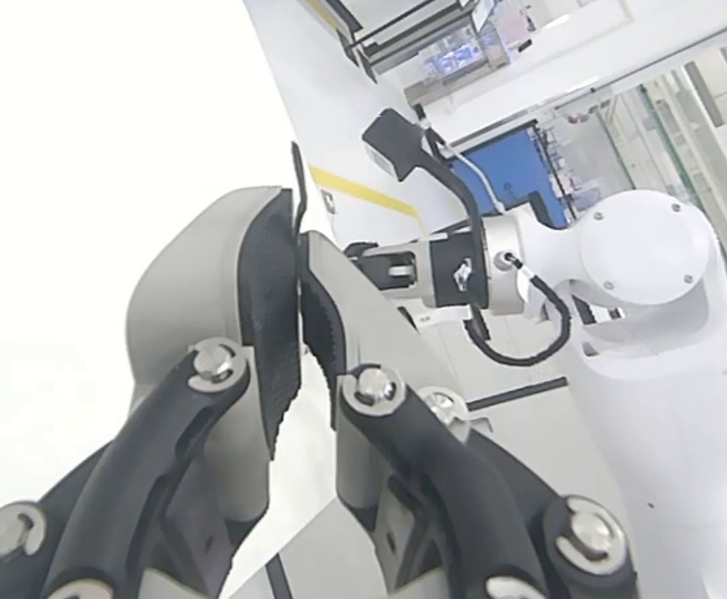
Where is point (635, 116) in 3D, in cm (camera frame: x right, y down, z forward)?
(187.2, -134.8, 421.2)

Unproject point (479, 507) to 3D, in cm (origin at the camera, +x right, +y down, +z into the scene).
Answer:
(1.3, 2.3, 7.7)

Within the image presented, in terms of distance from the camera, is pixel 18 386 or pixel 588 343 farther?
pixel 588 343

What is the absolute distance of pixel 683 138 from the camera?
13.917 ft

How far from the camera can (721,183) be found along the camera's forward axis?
169.16 inches

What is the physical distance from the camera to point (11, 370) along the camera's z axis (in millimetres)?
251

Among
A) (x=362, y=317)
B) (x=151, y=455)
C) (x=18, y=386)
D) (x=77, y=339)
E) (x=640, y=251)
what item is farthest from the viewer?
(x=640, y=251)

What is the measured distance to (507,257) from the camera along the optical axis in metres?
0.395

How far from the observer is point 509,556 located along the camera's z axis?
0.072 metres

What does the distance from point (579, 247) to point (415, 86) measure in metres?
3.687

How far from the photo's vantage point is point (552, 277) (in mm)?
390

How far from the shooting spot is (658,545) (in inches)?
16.98

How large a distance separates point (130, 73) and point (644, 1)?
3.121 metres

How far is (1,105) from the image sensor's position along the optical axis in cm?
27.2

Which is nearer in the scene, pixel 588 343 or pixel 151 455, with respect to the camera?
pixel 151 455

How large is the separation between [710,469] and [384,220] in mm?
2488

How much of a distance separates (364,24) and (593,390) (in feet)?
10.987

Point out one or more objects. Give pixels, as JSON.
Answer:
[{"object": "held zip tie", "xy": [293, 165]}]
